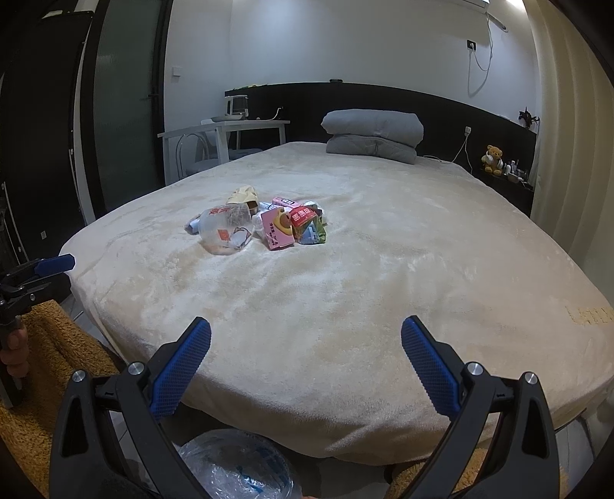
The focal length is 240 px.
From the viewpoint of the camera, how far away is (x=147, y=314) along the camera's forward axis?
265mm

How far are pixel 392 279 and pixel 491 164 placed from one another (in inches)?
77.61

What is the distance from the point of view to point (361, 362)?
0.708ft

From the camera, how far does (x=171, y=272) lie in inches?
12.66

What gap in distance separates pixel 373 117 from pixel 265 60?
1302 mm

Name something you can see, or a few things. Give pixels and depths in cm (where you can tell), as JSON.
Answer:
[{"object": "crushed clear plastic bottle", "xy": [225, 230]}, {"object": "pink carton", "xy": [275, 228], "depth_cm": 36.7}, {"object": "clear plastic bag", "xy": [238, 465]}, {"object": "brown paper bag", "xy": [241, 195], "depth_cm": 45.8}]

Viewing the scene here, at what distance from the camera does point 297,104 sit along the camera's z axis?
1.78 metres

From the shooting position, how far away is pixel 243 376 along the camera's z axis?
21.7 cm

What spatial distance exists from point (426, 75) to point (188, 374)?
7.477ft

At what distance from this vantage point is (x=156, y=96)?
3.815 ft

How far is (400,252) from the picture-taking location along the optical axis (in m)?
0.37

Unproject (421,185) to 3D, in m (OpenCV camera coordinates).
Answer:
(0.434, -0.256, 0.770)

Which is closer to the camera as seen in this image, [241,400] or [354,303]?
[241,400]

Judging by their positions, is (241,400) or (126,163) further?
(126,163)

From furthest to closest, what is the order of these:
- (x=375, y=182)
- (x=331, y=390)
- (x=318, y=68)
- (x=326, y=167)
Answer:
1. (x=318, y=68)
2. (x=326, y=167)
3. (x=375, y=182)
4. (x=331, y=390)

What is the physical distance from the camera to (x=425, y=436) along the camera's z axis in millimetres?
168

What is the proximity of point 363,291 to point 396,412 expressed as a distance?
0.15 metres

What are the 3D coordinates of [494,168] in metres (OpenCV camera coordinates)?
(1.598, -0.722, 1.388)
